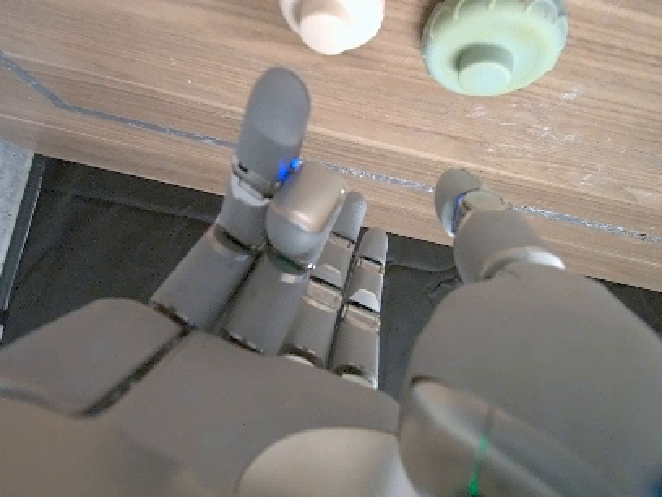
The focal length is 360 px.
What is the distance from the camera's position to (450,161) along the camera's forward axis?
0.335m

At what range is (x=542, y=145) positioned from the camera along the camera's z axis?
0.278 m

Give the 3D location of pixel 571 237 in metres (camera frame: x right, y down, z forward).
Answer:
(0.318, -0.012, 0.481)

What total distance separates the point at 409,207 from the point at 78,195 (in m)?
0.574

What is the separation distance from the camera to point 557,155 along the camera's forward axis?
0.288 meters

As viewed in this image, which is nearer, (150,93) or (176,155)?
(150,93)

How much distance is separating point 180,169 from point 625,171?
52.2cm

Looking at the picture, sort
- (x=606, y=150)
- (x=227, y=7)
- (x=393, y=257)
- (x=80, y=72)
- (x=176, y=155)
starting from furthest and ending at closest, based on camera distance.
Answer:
(x=393, y=257) > (x=176, y=155) > (x=80, y=72) > (x=606, y=150) > (x=227, y=7)

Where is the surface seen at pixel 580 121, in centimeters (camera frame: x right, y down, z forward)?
(16.3, -7.6, 24.2)

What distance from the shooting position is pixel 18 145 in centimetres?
59.5

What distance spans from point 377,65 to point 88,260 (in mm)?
617

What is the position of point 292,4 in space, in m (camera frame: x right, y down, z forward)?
(-0.017, -0.101, 0.169)

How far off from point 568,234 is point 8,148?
0.858 metres

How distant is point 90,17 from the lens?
0.794 feet

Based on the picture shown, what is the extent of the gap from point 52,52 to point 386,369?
0.576m

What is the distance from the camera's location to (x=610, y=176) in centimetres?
30.3

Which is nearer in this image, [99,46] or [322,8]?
[322,8]

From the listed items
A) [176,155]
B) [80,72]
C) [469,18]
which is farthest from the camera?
[176,155]

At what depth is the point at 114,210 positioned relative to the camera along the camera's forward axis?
0.643m

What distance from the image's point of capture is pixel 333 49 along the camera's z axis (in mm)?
180

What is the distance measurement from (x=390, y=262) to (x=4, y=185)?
66.3cm

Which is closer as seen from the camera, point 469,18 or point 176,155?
point 469,18

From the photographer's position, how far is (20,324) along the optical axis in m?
0.617
